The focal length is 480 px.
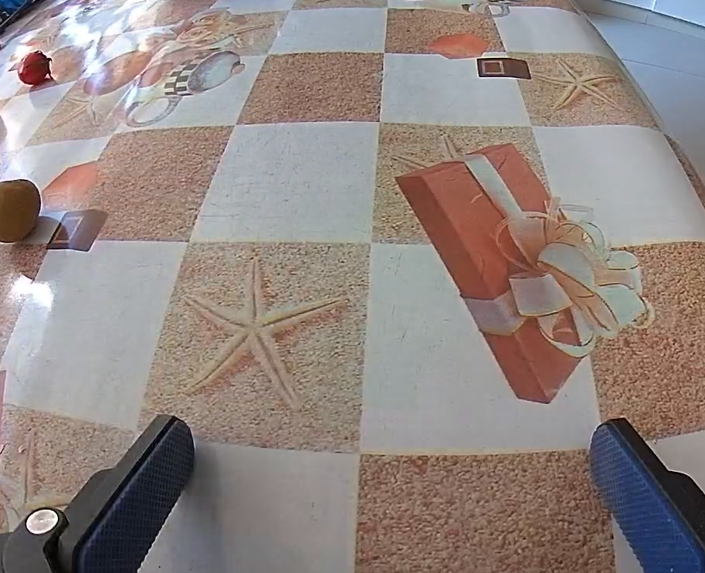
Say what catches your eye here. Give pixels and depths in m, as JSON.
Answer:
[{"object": "pear", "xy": [10, 211], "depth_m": 0.149}]

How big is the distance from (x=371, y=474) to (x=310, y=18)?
0.841 feet

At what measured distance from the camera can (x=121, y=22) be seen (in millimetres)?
293

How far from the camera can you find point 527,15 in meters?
0.238

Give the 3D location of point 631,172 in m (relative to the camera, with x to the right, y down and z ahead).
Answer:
(0.106, -0.044, 0.156)

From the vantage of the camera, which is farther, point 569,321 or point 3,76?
point 3,76

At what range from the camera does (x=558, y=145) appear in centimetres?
16.8

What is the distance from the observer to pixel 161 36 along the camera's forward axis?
263mm

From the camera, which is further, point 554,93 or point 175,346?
point 554,93

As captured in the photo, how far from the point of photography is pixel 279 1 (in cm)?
27.9

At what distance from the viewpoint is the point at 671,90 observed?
1.157 m

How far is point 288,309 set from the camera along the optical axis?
0.447ft

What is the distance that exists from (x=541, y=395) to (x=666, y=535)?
0.174ft

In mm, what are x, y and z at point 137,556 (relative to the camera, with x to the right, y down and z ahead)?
(-44, 54, 78)

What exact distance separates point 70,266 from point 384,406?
12.2cm

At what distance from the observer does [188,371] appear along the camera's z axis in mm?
127

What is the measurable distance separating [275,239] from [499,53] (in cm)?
15.5

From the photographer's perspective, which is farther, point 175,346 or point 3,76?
point 3,76
